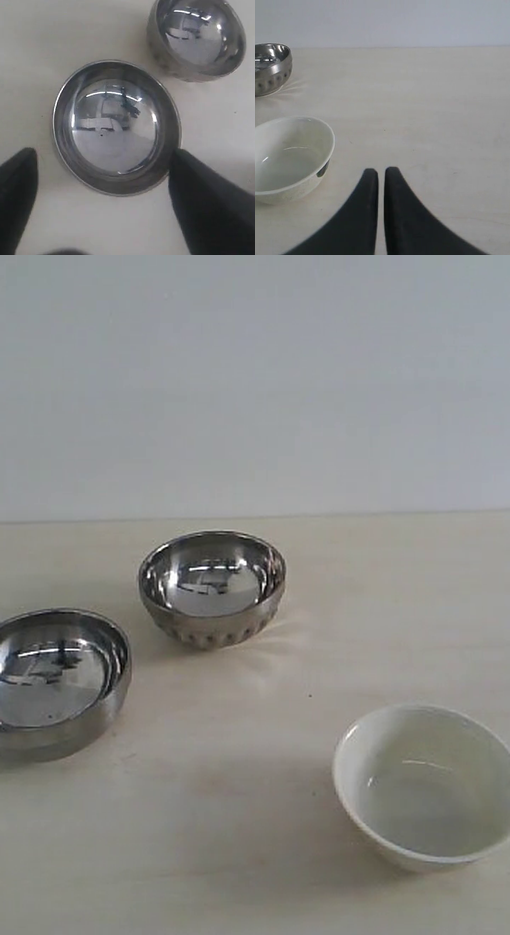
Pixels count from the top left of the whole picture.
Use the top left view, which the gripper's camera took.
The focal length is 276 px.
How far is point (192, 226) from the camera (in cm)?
9.7
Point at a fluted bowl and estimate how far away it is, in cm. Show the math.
Pixel: (196, 33)
Opposite edges: (147, 33), (244, 33)
Apparent span = 244 - 147 = 97 px
Physical span ≈ 13.3 cm
Depth = focal length * physical span / apparent span = 276 * 13.3 / 97 = 37.8 cm
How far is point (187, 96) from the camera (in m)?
0.39
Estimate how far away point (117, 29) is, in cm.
39.2
